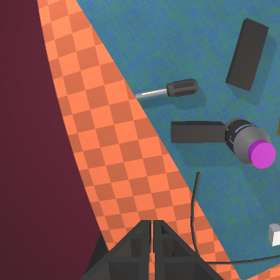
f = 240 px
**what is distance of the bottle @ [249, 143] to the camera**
24.8 cm.

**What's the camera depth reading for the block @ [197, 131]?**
31.0 cm.

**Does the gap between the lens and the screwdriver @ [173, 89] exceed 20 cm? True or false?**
True.

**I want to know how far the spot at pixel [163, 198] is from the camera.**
37.5 cm.

